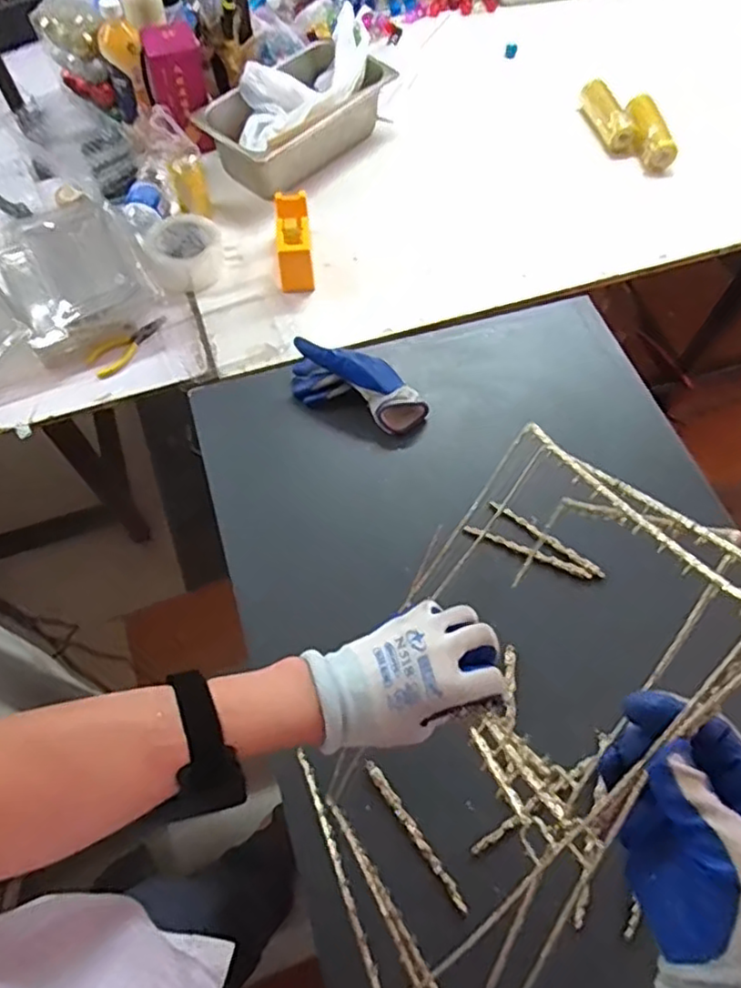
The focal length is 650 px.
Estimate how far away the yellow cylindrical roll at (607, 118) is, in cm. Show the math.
Endpoints: (585, 85), (631, 155)
Real size ~ 15.0 cm
Size in pixels = sqrt((631 - 585)**2 + (155 - 85)**2) = 84 px
Depth = focal length * real size / size in pixels = 650 * 15.0 / 84 = 116.1 cm
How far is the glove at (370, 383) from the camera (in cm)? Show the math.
Endpoints: (293, 366), (429, 414)
Real size ~ 18.9 cm
Size in pixels = sqrt((429 - 293)**2 + (414 - 366)**2) = 144 px
Depth = focal length * real size / size in pixels = 650 * 18.9 / 144 = 85.3 cm
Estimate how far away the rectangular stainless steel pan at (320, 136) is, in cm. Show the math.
Endpoints: (224, 170), (385, 63)
Real size ~ 33.0 cm
Size in pixels = sqrt((385 - 224)**2 + (170 - 63)**2) = 193 px
Depth = focal length * real size / size in pixels = 650 * 33.0 / 193 = 111.1 cm
